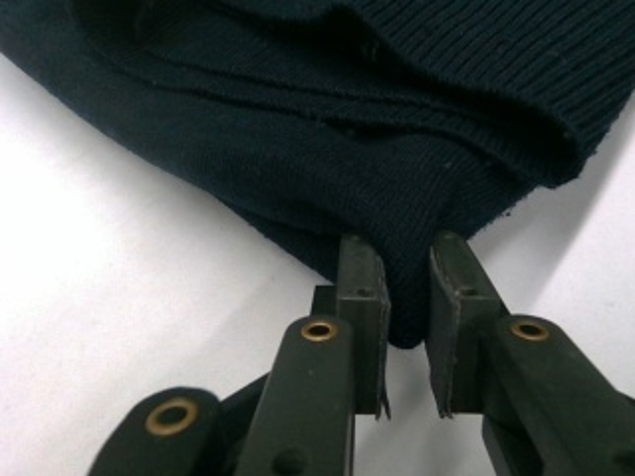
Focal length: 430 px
[request] distance from camera to the spot at x=612, y=363?
[reply] Approx. 4.3 inches
[request] At what distance from the camera does the spot at x=223, y=205 appear?
[reply] Approx. 5.7 inches
[request] Compute the depth of the spot at x=328, y=48 in camera coordinates.
[reply] Approx. 4.8 inches
[request] Distance from the spot at x=612, y=363 to the spot at x=199, y=112?
[reply] Approx. 5.1 inches
[request] Please report the distance between the lens and the spot at x=336, y=167.
[reply] Approx. 3.8 inches
